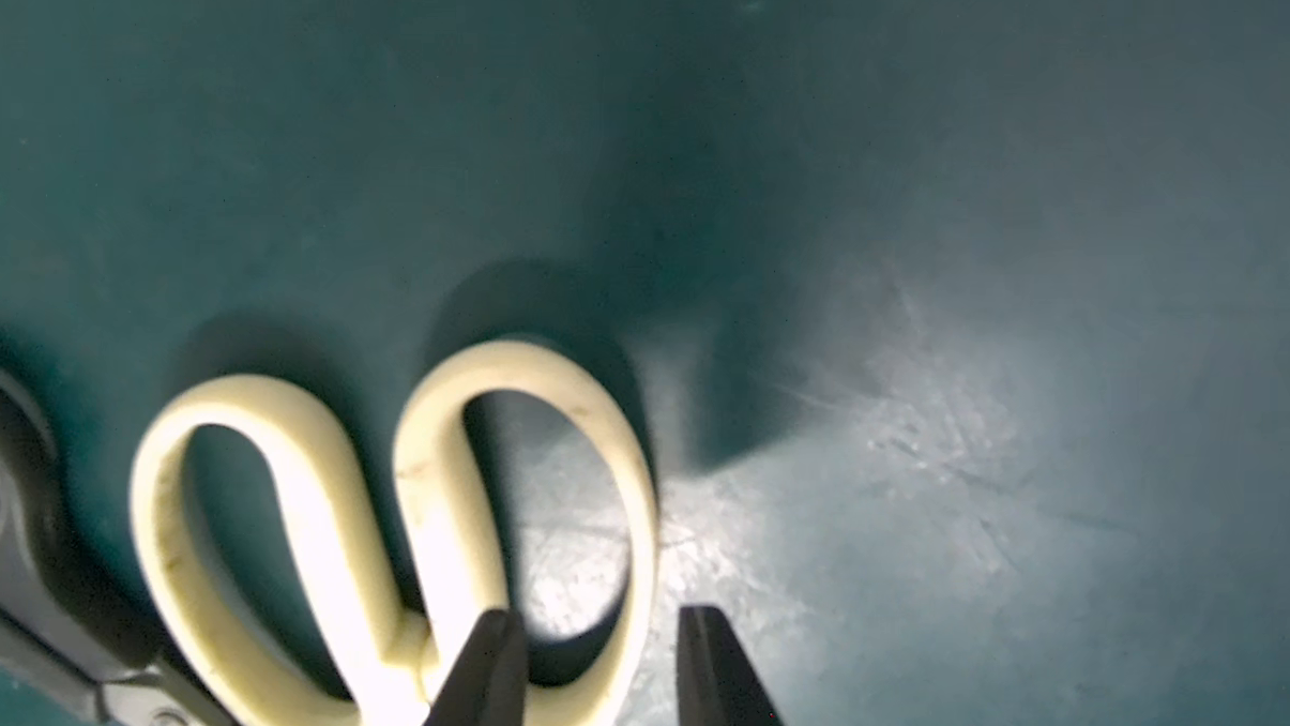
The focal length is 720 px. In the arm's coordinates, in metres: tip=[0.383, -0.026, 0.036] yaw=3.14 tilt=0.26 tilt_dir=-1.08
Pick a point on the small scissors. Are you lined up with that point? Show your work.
Small scissors: at (27, 610)
Where the gripper would land: (583, 560)
Error right in the image ≈ -0.097 m
Error up in the image ≈ -0.013 m
Image right, in the arm's axes = (cos(yaw), sin(yaw)) = (cos(3.14), sin(3.14)) = (-1.000, 0.002)
Image up, in the arm's axes = (-sin(yaw), cos(yaw)) = (-0.002, -1.000)
Move = error right × image right + error up × image up = -0.097 × (-1.000, 0.002) + (-0.013) × (-0.002, -1.000) = (0.097, 0.013) m
New position = tip + move = (0.383, -0.026) + (0.097, 0.013) = (0.480, -0.013) m
Distance to move = √(0.097² + 0.013²) = 0.098 m
Lined up (within 0.02 m)? 0.098 ≥ 0.02, so no
